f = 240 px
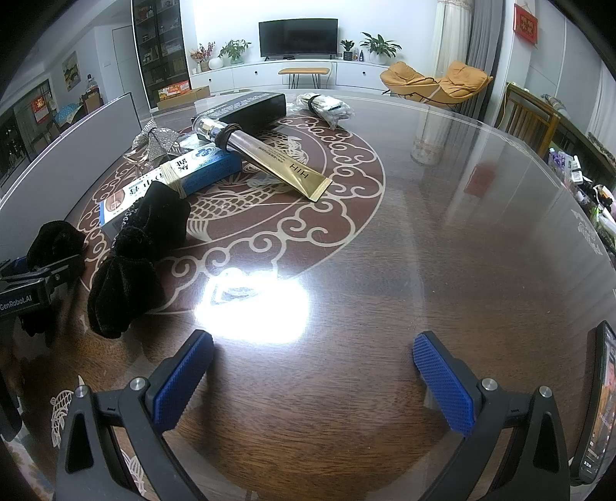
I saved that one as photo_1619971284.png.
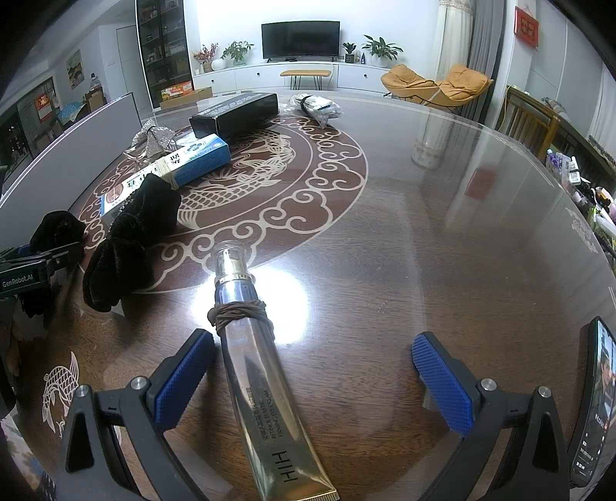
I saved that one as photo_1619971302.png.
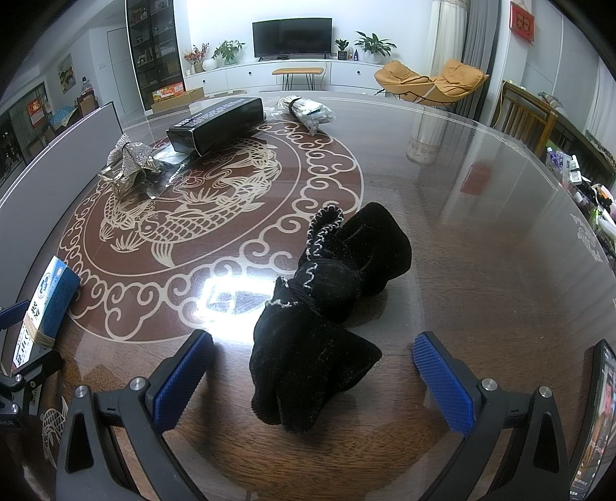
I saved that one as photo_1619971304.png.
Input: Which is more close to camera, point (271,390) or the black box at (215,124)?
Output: point (271,390)
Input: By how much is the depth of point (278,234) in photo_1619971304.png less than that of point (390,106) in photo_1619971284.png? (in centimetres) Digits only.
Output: 18.6
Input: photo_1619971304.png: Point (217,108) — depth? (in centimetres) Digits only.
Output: 19.1
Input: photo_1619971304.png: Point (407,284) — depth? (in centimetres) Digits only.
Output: 11.8
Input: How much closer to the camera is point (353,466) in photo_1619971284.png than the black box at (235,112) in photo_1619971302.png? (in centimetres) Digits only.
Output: 12.9
